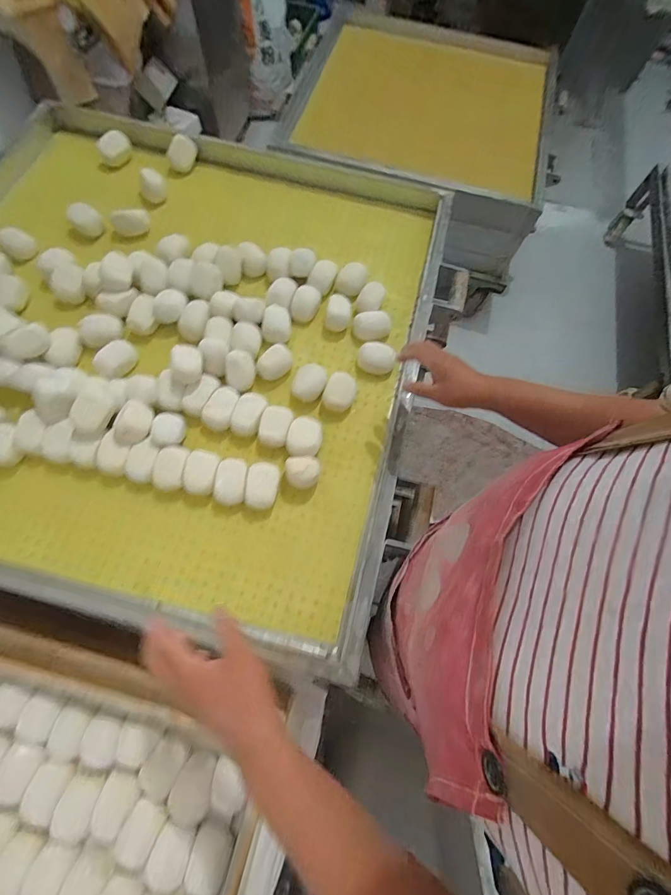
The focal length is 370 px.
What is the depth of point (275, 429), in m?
0.632
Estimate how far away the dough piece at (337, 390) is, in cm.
69.4
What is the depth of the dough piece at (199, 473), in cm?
61.4
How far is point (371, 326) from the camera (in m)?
0.718
